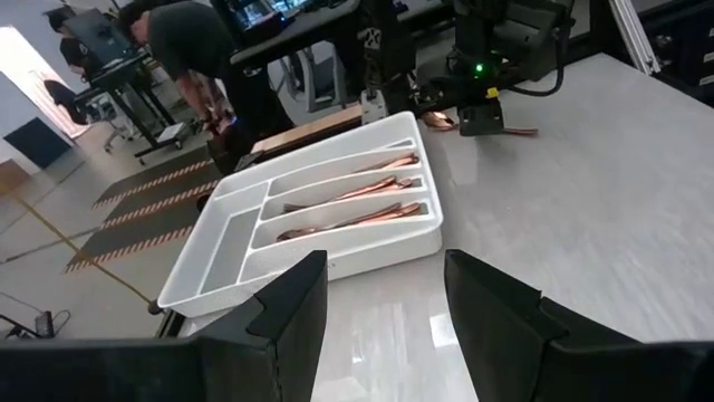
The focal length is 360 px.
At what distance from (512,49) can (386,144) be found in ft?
0.908

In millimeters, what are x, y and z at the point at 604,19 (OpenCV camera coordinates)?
(396, -300, 579)

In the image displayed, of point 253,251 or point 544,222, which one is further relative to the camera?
point 253,251

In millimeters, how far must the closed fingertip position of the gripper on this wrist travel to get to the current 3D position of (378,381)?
265

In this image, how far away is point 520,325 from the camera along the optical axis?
2.65 inches

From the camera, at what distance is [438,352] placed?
0.330 meters

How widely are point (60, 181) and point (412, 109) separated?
5850mm

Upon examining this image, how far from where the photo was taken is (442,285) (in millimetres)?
385

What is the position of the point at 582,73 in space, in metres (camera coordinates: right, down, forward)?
(0.366, -0.216, 0.588)

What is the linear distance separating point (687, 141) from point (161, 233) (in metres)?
2.927

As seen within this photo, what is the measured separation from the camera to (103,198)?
3.783m

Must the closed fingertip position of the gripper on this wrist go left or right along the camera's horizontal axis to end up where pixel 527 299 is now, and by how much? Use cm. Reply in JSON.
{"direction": "right", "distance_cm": 2.4}

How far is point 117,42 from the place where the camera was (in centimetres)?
354.2

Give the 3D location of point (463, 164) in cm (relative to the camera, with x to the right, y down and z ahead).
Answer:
(15.1, -5.8, 52.8)

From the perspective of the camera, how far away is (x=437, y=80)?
0.494 metres

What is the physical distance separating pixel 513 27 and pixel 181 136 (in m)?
4.245

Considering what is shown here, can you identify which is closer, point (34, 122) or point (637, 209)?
point (637, 209)

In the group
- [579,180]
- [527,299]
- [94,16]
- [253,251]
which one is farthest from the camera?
[94,16]

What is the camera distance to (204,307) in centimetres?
47.1

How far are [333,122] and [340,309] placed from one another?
0.499 meters

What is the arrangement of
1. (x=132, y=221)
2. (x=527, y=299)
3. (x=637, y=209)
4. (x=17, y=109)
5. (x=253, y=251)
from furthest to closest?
1. (x=17, y=109)
2. (x=132, y=221)
3. (x=253, y=251)
4. (x=637, y=209)
5. (x=527, y=299)

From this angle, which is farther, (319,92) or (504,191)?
(319,92)

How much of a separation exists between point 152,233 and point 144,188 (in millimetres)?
1038

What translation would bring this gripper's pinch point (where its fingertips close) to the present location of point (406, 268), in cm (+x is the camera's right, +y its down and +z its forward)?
(4.4, 5.5, 31.2)

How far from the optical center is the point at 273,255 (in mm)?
479

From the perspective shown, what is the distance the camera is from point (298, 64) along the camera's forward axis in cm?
209.9

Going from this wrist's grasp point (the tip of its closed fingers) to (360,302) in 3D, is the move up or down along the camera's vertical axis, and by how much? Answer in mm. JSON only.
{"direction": "down", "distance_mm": 91}
